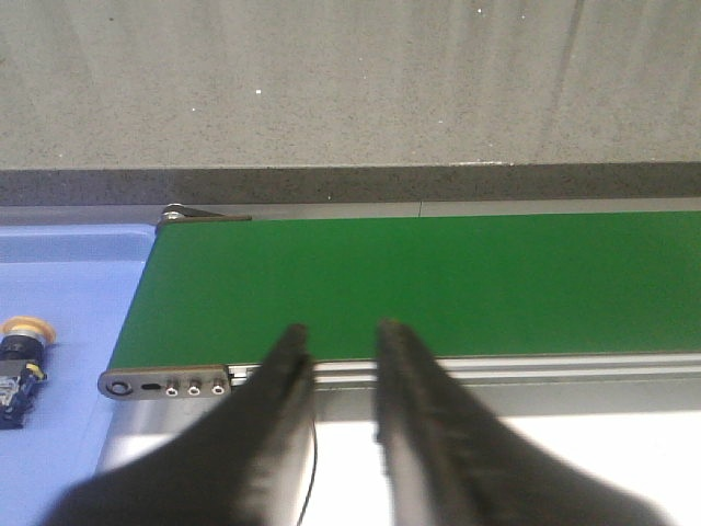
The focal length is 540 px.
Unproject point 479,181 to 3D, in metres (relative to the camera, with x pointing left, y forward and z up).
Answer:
(-0.118, 0.497, 0.053)

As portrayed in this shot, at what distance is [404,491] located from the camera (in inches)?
3.57

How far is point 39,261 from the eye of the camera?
515mm

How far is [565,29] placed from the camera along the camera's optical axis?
30.42 inches

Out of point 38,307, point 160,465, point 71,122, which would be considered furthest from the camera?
point 71,122

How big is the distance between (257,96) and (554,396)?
0.42 m

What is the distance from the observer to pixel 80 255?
51.5cm

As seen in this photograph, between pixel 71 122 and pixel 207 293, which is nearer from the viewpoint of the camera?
pixel 207 293

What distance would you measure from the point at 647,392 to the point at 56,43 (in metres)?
0.77

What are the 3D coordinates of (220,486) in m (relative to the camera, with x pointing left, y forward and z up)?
(0.015, 0.061, -0.028)

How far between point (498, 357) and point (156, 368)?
22.0 cm

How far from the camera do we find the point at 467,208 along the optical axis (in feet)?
1.68

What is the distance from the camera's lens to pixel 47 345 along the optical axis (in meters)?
0.44

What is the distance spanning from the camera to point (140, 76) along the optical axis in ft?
2.06

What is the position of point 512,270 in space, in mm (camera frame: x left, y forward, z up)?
(-123, 412, -24)

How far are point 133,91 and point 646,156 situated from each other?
528 mm

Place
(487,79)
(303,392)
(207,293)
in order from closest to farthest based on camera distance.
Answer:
(303,392) → (207,293) → (487,79)

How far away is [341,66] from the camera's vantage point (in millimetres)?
661

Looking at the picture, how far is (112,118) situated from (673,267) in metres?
0.52

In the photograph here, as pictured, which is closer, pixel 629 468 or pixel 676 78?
pixel 629 468

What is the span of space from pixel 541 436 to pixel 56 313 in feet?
1.32

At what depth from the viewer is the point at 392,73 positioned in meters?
0.64

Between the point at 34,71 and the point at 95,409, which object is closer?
the point at 95,409
